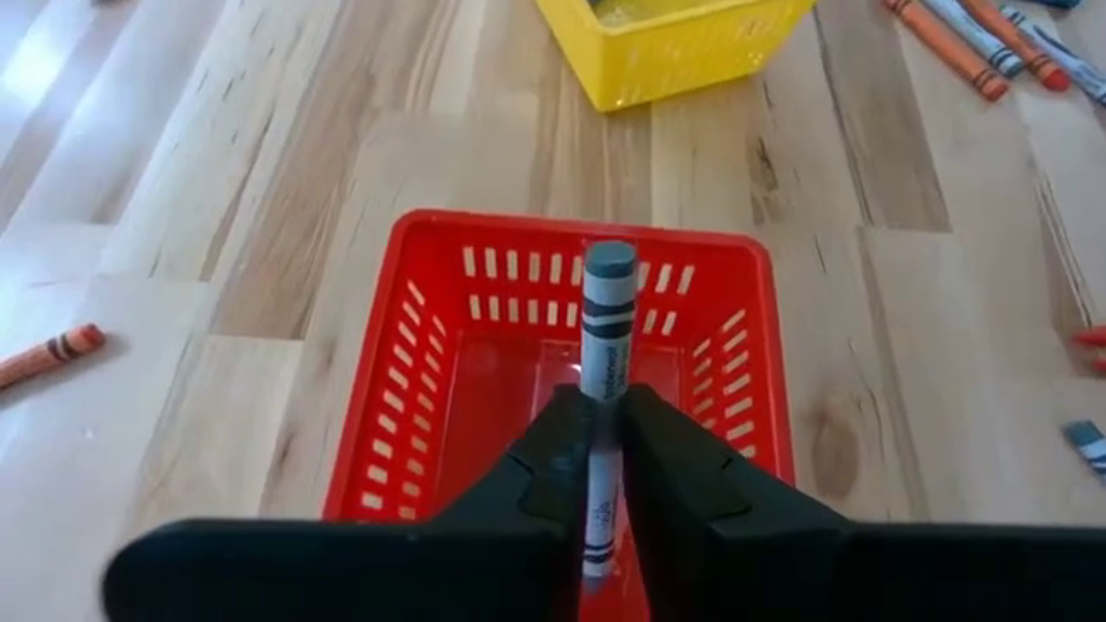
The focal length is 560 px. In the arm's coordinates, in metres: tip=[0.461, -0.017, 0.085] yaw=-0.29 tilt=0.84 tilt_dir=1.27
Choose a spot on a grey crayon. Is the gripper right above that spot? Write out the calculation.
Grey crayon: at (603, 329)
Going straight down, the gripper lands at: (608, 413)
Gap right in the picture ≈ -0.003 m
Gap up in the picture ≈ 0.006 m
Picture right, in the arm's axes = (cos(yaw), sin(yaw)) = (cos(-0.29), sin(-0.29)) = (0.958, -0.286)
Picture up, in the arm's axes = (-sin(yaw), cos(yaw)) = (0.286, 0.958)
Move = gap right · picture right + gap up · picture up = -0.003 · (0.958, -0.286) + 0.006 · (0.286, 0.958) = (-0.001, 0.007) m
Goal = tip + move = (0.461, -0.017) + (-0.001, 0.007) = (0.460, -0.010) m
Length of the move = √((-0.001)² + 0.007²) = 0.007 m
Lined up (within 0.02 m)? 0.007 < 0.02, so yes
